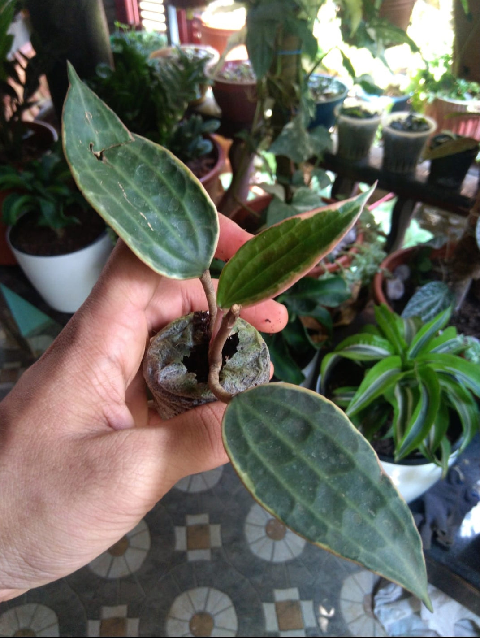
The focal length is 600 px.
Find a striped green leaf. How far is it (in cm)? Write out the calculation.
Location: (322, 479)
Endpoints: (238, 395), (429, 601)
Size in pixels = √((429 - 238)² + (601 - 395)²) = 281 px
True size ≈ 8.6 cm
Depth = focal length · true size / size in pixels = 600 · 8.6 / 281 = 18.4 cm
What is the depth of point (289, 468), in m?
0.185
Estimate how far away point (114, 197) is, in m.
0.201
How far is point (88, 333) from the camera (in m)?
0.233
